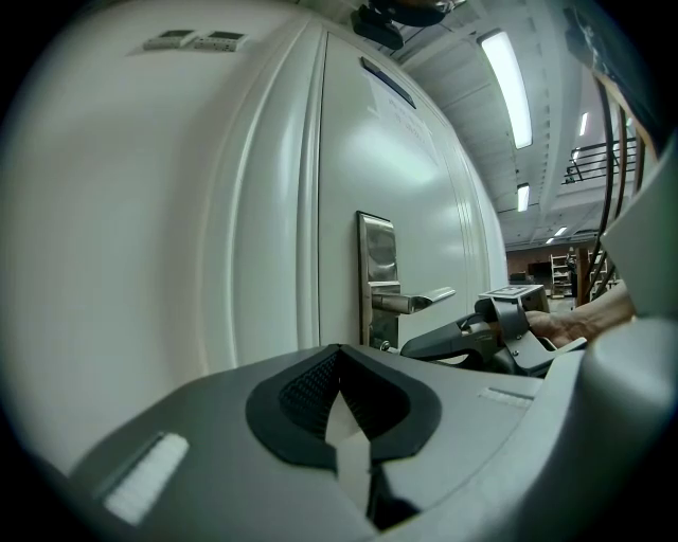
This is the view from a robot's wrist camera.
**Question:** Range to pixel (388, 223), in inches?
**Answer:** 9.3in or so.

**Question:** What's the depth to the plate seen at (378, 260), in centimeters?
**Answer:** Approximately 21.5cm.

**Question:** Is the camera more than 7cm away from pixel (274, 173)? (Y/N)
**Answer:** Y

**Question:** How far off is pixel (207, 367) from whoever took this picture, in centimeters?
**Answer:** Pixel (207, 367) sits about 9.7cm away.

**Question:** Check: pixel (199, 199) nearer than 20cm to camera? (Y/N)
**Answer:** Y

